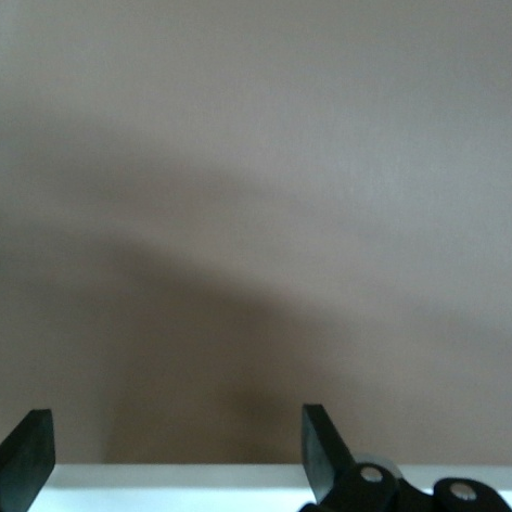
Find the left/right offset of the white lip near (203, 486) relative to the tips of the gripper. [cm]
Right: 0.9 centimetres.
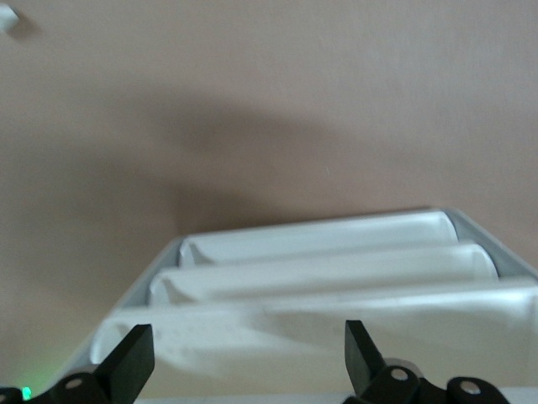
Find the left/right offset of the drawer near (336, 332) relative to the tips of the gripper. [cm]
Right: 4.8 centimetres.
